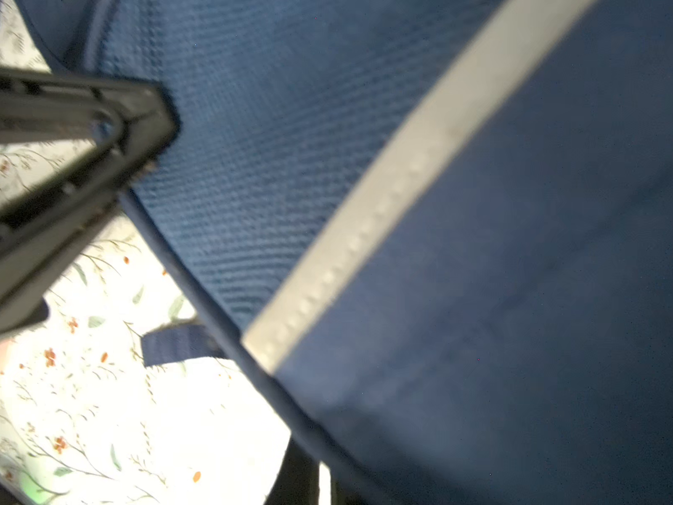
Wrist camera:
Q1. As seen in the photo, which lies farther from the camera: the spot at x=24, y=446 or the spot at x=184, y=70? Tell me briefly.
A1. The spot at x=24, y=446 is the more distant one.

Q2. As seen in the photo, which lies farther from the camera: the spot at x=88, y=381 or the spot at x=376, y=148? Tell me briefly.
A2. The spot at x=88, y=381 is the more distant one.

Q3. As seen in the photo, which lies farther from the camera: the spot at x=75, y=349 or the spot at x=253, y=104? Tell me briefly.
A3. The spot at x=75, y=349 is the more distant one.

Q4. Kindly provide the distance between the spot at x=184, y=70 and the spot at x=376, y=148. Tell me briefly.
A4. Approximately 0.058 m.

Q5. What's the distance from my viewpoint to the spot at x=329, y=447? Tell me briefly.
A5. Its depth is about 0.067 m.

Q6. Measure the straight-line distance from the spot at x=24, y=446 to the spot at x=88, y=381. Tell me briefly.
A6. It comes to 0.116 m.

